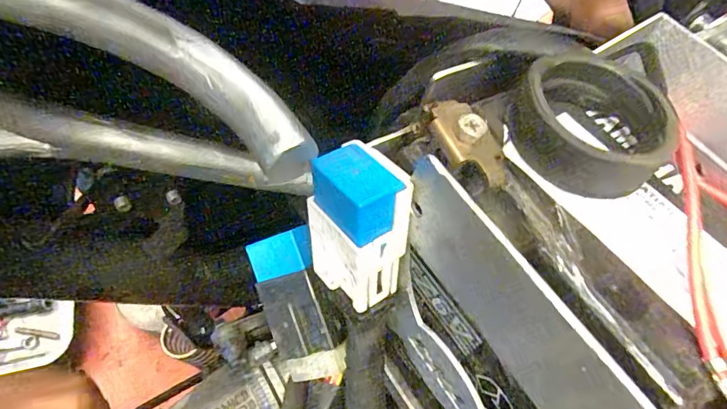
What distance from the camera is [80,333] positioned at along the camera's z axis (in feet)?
2.246

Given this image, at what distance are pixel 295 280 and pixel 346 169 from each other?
0.053 m

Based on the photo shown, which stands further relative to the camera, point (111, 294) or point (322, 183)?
point (111, 294)

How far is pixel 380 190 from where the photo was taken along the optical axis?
0.121 meters

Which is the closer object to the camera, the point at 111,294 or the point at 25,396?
the point at 25,396

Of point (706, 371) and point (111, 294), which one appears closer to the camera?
point (706, 371)

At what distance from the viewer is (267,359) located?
0.316 m

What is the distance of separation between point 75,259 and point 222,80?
0.202m

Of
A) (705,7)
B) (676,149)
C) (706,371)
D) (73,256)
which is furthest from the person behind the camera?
(73,256)

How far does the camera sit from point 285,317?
0.165 m

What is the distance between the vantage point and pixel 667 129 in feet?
0.383

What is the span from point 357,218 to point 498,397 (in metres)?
0.069

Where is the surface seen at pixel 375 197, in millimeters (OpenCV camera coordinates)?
(3, -2, 122)

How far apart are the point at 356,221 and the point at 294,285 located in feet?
0.159

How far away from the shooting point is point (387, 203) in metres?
0.120

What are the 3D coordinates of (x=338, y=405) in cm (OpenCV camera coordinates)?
(-0.9, 6.9, 16.0)

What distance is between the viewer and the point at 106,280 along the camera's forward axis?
27.8 cm

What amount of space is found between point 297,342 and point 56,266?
0.177m

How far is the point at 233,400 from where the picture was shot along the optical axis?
12.12 inches

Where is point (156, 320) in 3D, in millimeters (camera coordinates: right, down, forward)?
(-320, 179, 715)

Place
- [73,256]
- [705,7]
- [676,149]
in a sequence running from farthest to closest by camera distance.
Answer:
[73,256] > [705,7] > [676,149]

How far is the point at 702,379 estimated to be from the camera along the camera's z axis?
9.4cm
